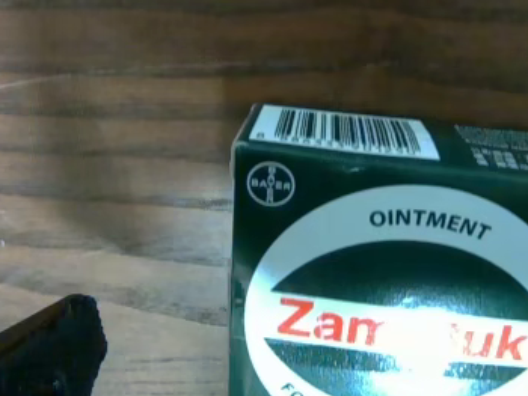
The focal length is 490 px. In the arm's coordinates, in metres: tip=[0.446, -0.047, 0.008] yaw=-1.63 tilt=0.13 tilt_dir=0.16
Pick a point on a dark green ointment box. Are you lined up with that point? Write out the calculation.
Dark green ointment box: pixel (427, 229)
Spot straight below the gripper: (317, 318)
Gap right in the picture ≈ 0.018 m
Gap up in the picture ≈ 0.025 m
Picture right, in the arm's axes = (cos(yaw), sin(yaw)) = (cos(-1.63), sin(-1.63)) = (-0.059, -0.998)
Picture up, in the arm's axes = (-sin(yaw), cos(yaw)) = (0.998, -0.059)
Move = gap right · picture right + gap up · picture up = 0.018 · (-0.059, -0.998) + 0.025 · (0.998, -0.059) = (0.024, -0.019) m
Goal = tip + move = (0.446, -0.047) + (0.024, -0.019) = (0.470, -0.066) m
Distance to move = √(0.024² + (-0.019)²) = 0.031 m
Lined up (within 0.02 m)? 0.031 ≥ 0.02, so no
